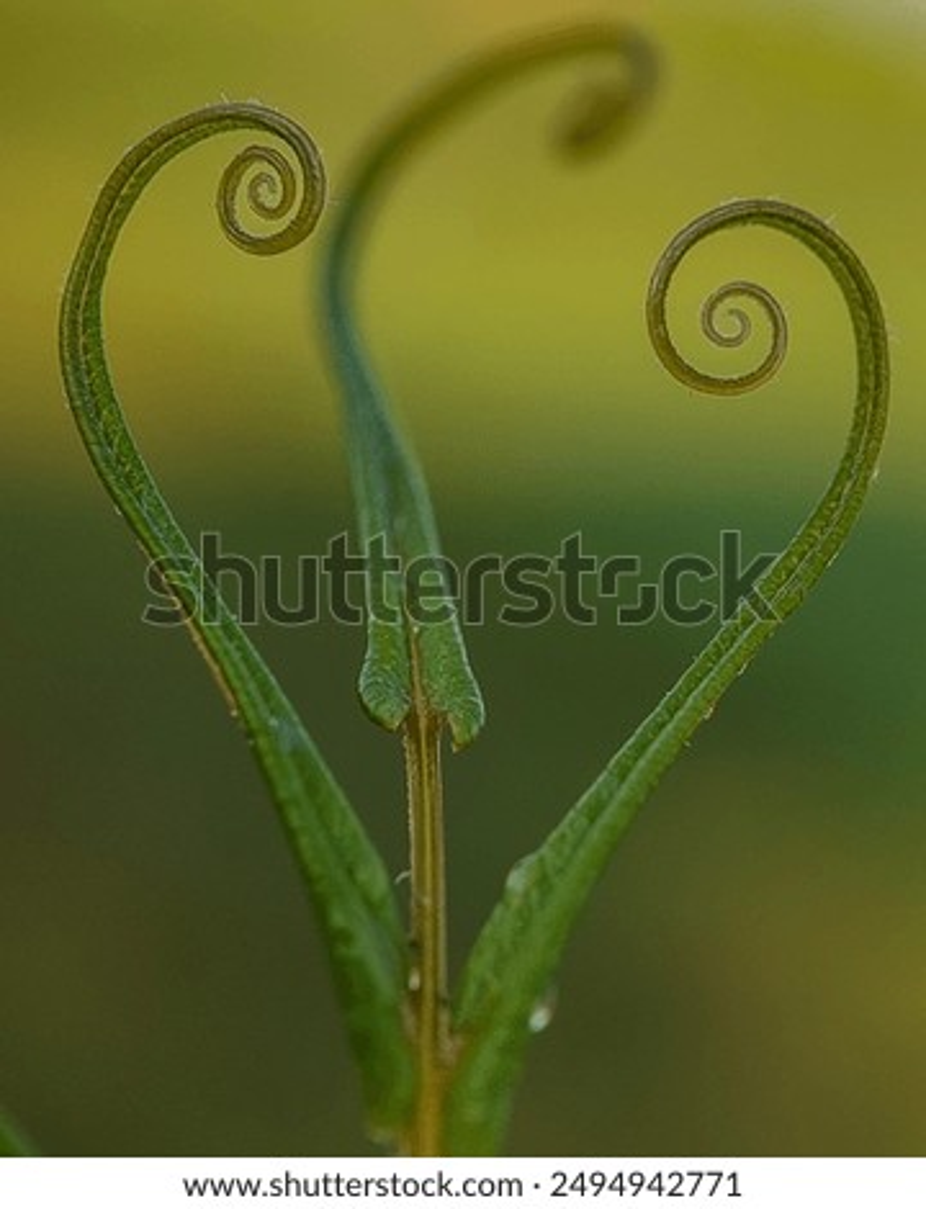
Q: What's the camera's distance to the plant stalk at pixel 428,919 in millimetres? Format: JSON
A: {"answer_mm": 162}
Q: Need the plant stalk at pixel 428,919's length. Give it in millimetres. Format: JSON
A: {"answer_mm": 30}
